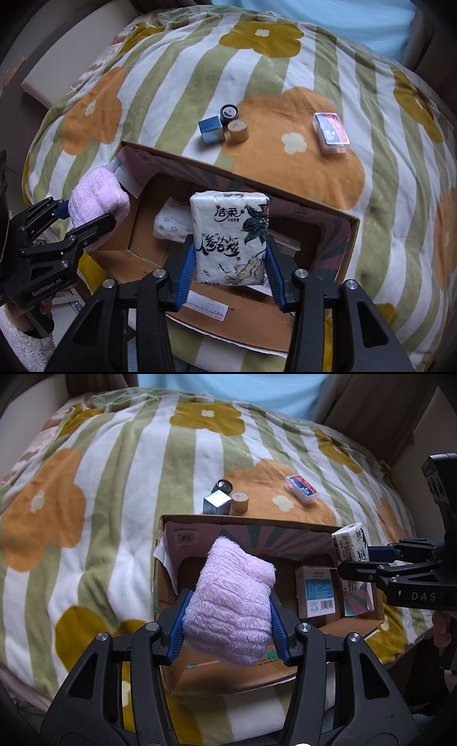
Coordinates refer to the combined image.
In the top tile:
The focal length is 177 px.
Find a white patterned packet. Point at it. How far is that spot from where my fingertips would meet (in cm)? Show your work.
Where the fingertips would meet: pixel (230, 240), depth ~ 12.9 cm
White patterned packet: pixel (171, 226), depth ~ 22.2 cm
Ahead = object depth - fingertip depth = 22.2 - 12.9 = 9.3 cm
Right of the fingertips ~ -7.6 cm
Down from the fingertips ~ 0.8 cm
Distance = sqrt(ahead**2 + right**2 + down**2) = sqrt(9.3**2 + (-7.6)**2 + 0.8**2) = 12.0 cm
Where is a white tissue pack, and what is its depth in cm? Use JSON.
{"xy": [230, 238], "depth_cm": 9.9}
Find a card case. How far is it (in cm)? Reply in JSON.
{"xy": [332, 133], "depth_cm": 24.8}
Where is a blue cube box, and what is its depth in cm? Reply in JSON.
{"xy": [211, 130], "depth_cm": 26.1}
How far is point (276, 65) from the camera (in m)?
0.32
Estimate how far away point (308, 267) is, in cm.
21.2
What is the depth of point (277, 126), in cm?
26.8
